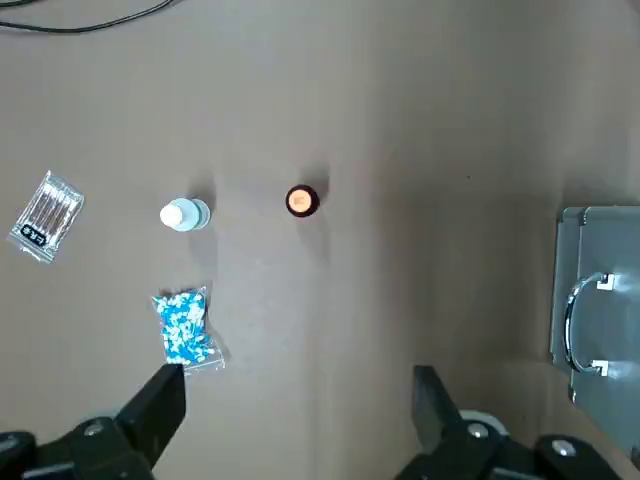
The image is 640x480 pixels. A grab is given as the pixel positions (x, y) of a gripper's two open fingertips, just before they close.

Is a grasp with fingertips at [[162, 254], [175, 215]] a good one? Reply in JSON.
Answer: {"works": false, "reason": "finger_hits_object"}

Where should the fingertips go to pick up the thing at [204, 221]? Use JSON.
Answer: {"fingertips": [[165, 198], [193, 231]]}

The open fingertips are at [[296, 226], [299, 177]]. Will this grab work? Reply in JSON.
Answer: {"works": true}

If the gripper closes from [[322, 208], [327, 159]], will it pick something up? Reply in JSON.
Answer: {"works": false, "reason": "slips"}

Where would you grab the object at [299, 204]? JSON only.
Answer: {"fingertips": [[280, 201], [321, 201]]}

